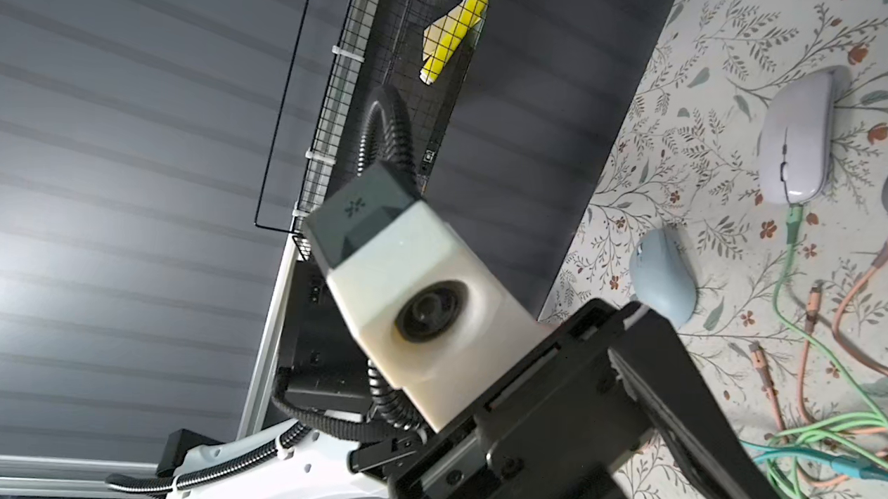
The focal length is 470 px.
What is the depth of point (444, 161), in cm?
67.4
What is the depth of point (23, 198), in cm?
53.9
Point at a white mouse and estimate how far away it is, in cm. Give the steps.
Position in the image: (792, 145)
Edges: (791, 203), (797, 79)
Size in pixels = sqrt((797 - 791)^2 + (203 - 79)^2) = 124 px
Physical size: about 10.7 cm
Distance = focal length * physical size / size in pixels = 470 * 10.7 / 124 = 40.6 cm
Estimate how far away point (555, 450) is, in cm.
15.3
